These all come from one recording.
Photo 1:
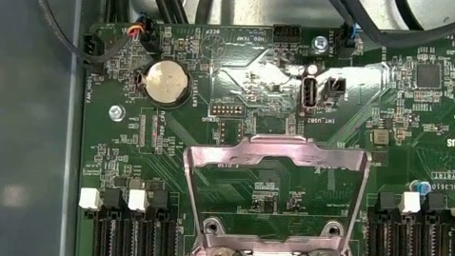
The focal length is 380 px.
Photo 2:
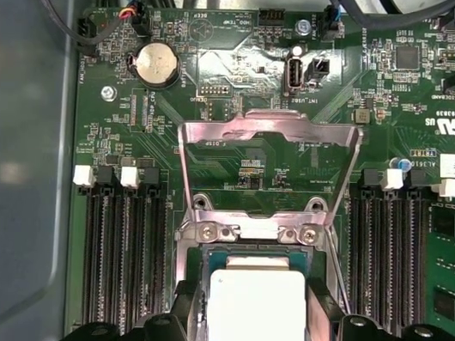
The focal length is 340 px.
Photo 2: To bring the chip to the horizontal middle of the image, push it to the left.
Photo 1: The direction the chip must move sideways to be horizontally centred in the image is left.
